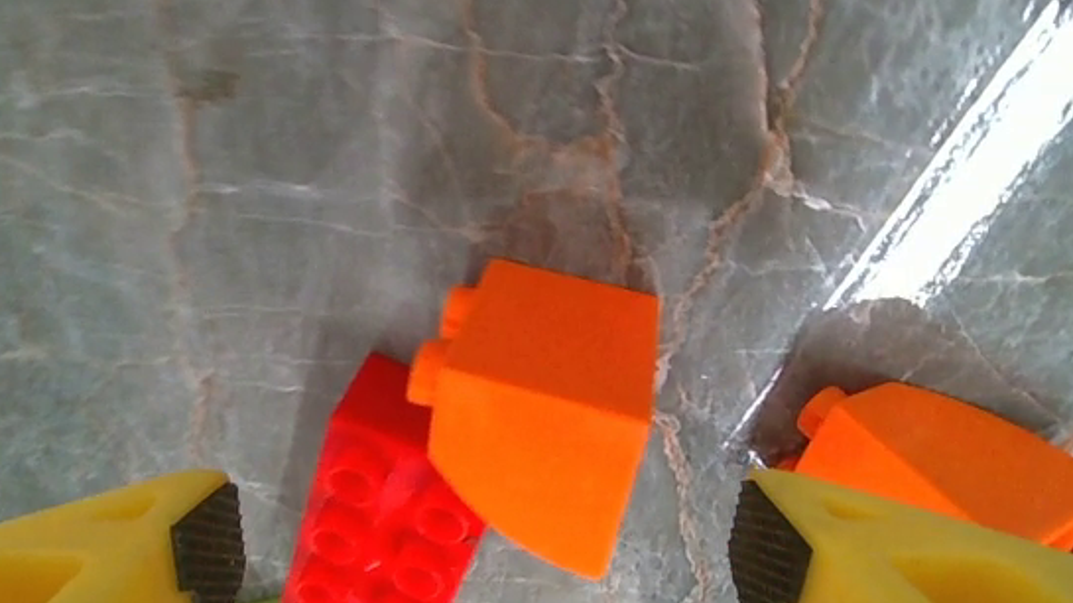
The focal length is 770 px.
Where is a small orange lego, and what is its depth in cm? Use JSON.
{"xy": [534, 379], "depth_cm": 10.3}
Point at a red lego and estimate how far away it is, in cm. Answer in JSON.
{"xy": [388, 536], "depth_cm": 13.7}
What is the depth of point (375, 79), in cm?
12.1
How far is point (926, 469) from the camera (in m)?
0.104
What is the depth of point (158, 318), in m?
0.155
